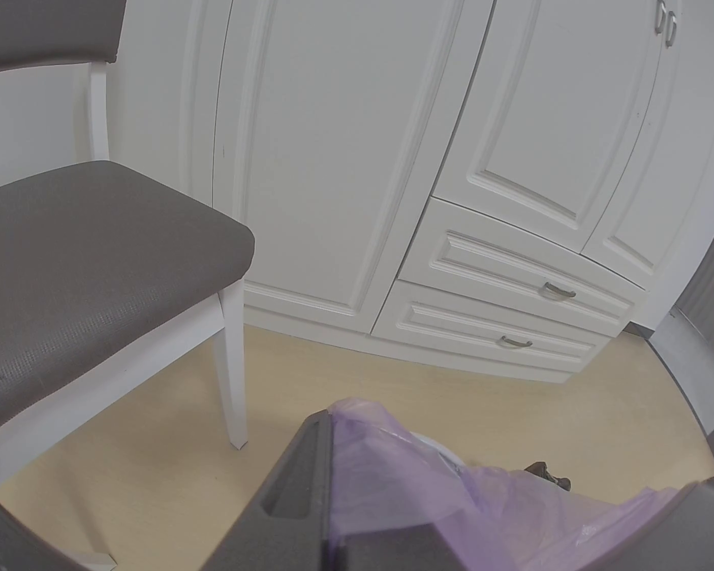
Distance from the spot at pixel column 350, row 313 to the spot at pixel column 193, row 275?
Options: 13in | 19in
19in
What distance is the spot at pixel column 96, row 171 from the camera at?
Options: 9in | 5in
9in
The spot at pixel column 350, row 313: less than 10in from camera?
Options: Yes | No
No
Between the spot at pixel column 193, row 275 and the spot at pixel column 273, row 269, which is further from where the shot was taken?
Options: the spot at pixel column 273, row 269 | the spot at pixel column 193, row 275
the spot at pixel column 273, row 269
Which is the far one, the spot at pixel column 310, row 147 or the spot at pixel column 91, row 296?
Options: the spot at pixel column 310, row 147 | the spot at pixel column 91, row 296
the spot at pixel column 310, row 147
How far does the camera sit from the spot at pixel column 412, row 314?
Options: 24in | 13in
24in
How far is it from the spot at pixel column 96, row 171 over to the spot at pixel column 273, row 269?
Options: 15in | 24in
15in
